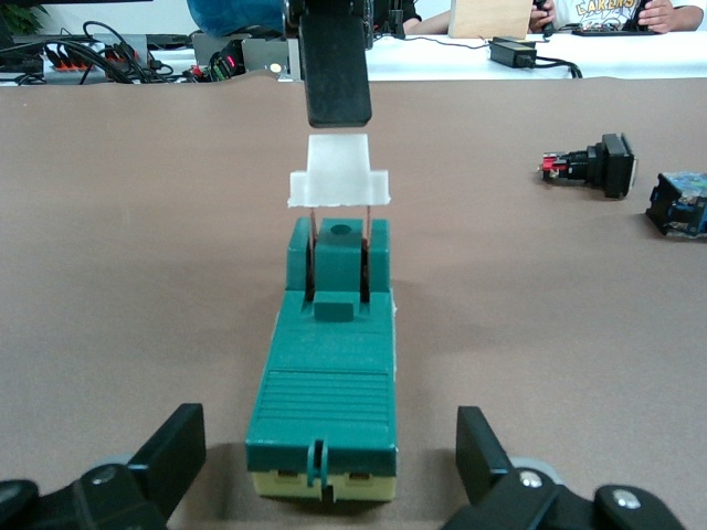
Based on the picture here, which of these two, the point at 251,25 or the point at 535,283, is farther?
the point at 251,25

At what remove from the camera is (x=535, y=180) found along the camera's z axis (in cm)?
34.1

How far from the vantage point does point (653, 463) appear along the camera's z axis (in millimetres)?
144

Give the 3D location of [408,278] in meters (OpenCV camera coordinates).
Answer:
(0.028, 0.005, 0.234)

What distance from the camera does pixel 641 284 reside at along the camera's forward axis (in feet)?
0.748

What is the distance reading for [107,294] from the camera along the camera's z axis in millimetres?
223

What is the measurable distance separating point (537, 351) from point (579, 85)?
580 mm

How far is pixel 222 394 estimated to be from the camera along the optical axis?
6.68 inches

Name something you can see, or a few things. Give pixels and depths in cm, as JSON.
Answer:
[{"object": "load switch", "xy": [333, 364], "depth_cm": 14.3}]

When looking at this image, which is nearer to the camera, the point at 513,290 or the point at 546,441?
the point at 546,441

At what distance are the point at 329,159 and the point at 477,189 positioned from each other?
0.182 m

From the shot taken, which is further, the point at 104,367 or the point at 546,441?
the point at 104,367

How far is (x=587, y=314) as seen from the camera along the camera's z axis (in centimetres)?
20.9

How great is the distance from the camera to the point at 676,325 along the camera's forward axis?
202 mm

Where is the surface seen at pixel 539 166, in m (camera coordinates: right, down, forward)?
(0.148, -0.084, 0.344)

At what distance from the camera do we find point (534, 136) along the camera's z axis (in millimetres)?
432

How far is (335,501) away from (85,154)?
1.337 feet

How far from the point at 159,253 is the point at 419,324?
16.1 centimetres
